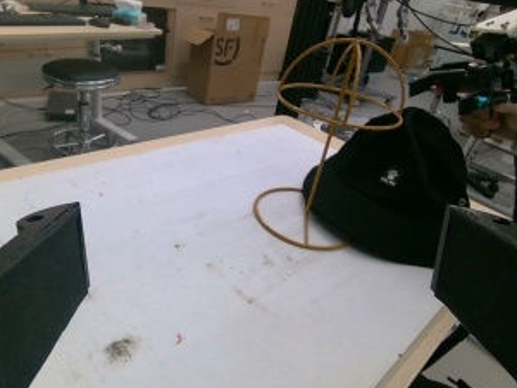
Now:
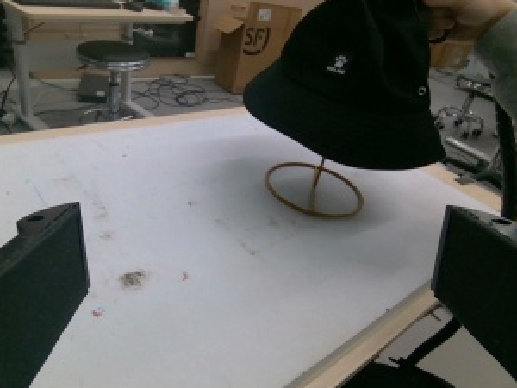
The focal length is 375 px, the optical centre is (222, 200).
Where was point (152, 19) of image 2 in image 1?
[120, 35]
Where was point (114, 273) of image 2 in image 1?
[99, 343]
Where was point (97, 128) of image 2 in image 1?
[69, 163]
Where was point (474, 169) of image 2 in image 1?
hidden
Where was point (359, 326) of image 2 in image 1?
[373, 380]
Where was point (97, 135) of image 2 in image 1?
[69, 171]
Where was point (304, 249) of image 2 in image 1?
[304, 290]
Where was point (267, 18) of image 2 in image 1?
[237, 28]
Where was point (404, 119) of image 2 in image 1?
moved
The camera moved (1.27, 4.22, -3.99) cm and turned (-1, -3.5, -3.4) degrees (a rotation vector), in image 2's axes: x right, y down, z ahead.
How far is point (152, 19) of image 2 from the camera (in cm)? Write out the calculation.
Match in image 1: (120, 35)
Lens distortion: small
With the camera's turn undone = (120, 35) rotated by (1, 3.5, 3.4) degrees = (154, 24)
Shift in y = 24 - 19 = 5 px, too small to triangulate
Depth by eye: about 167.3 cm
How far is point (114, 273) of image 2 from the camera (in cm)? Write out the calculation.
Match in image 1: (99, 343)
Lens distortion: small
With the camera's turn undone = (99, 343) rotated by (1, 3.5, 3.4) degrees = (117, 326)
Shift in y = 326 - 273 = 53 px
Pixels from centre = 326 - 200 = 126 px
Depth = (focal length * move down - pixels from centre * move ahead) / shift = (375 * 4.22 - 126 * (-3.99)) / 53 = (1582.5 - (-502.74)) / 53 = 2085.24 / 53 = 39.3 cm
